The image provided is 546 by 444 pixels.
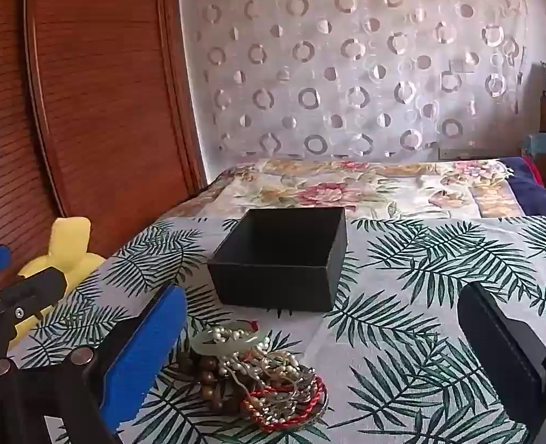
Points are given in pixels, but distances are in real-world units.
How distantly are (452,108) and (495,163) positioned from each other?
76.3 cm

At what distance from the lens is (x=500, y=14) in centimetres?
141.8

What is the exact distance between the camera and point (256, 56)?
2101 mm

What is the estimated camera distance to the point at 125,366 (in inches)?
3.12

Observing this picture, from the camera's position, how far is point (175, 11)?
1918 millimetres

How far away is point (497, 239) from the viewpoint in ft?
1.17

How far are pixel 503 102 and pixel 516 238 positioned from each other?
1.91 m

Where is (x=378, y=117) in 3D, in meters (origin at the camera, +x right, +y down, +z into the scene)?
(0.687, -0.685, 2.036)

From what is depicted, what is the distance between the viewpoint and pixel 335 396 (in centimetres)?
23.7

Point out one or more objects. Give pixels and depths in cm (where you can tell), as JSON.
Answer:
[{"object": "black box", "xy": [283, 256], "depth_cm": 43.8}, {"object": "red bracelet", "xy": [288, 407]}]

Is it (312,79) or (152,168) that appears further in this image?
(312,79)

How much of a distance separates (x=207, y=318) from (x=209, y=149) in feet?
7.60

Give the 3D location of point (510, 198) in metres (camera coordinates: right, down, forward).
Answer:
(0.847, -0.069, 0.978)

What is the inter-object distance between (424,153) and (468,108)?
1.439 ft

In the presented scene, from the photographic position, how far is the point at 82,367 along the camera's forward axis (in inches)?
2.78

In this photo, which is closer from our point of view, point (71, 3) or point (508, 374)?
point (508, 374)

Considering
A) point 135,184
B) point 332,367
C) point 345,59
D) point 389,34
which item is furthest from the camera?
point 345,59

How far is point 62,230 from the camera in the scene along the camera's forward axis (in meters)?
0.64
